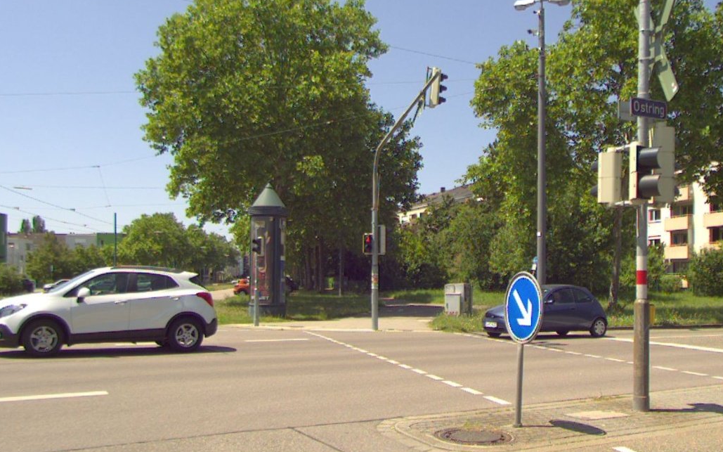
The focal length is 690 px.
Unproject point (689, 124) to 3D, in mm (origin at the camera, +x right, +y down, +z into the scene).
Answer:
(11558, -3411, 24375)

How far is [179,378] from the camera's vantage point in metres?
9.00

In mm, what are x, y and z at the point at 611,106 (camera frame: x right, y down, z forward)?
(2709, -1237, 7533)

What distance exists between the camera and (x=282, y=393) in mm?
7887

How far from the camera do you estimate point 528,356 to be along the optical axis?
11.5 metres

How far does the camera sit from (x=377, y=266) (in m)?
63.5

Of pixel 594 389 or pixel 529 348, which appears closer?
pixel 594 389

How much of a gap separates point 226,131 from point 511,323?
2635 centimetres

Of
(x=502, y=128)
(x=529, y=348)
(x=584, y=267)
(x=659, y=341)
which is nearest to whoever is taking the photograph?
(x=529, y=348)

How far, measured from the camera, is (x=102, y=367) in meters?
10.2

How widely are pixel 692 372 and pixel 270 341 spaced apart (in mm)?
8169

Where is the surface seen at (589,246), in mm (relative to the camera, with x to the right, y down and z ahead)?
(15103, 1310, 45349)

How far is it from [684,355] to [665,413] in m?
5.20

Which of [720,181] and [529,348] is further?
[720,181]

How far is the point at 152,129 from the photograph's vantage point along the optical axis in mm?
31655

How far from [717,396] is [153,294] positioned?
9882 mm

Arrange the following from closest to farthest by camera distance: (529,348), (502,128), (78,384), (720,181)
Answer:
1. (78,384)
2. (529,348)
3. (502,128)
4. (720,181)

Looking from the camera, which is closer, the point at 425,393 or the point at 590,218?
the point at 425,393

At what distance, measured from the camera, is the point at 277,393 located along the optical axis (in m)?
7.87

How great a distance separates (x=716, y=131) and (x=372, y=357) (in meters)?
21.4

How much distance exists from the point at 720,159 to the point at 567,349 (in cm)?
2131

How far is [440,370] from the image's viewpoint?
983 centimetres

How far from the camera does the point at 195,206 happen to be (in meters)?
39.9
